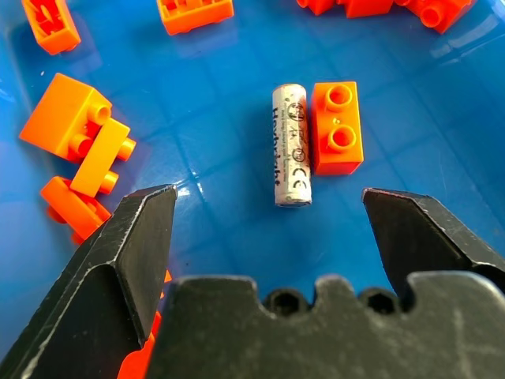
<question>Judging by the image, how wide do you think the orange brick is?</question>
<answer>1.8 cm</answer>
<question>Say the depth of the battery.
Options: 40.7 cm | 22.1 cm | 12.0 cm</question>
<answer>12.0 cm</answer>
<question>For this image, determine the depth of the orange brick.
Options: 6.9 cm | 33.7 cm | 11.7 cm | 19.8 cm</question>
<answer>11.7 cm</answer>
